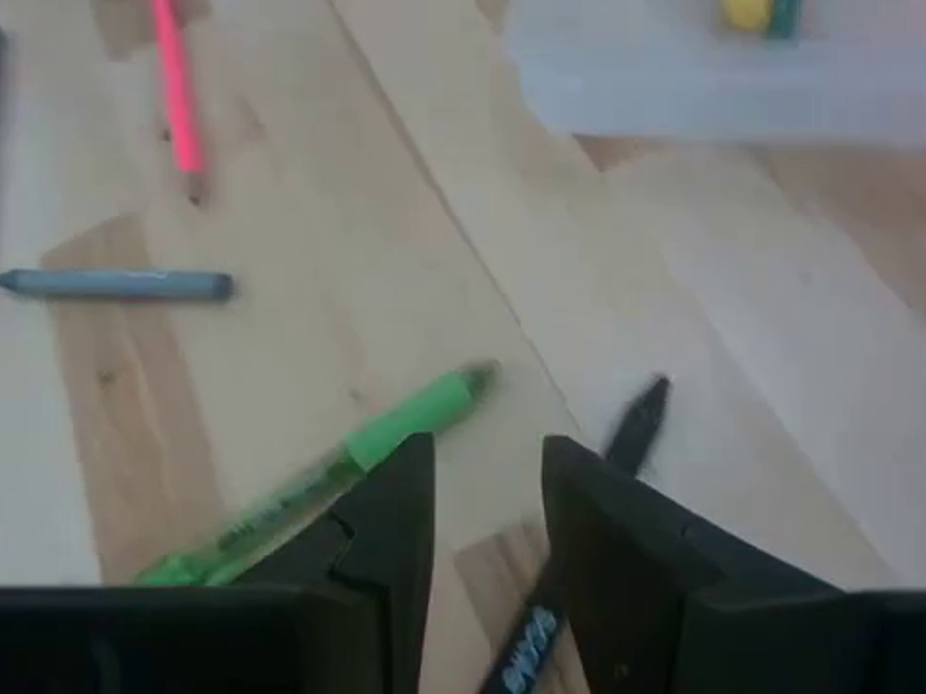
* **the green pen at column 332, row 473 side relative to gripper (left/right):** Left
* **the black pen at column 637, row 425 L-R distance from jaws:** Right by 1.6 inches
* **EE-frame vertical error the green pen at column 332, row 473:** Down by 1.3 inches
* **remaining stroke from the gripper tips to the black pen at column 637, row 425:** 1.7 inches
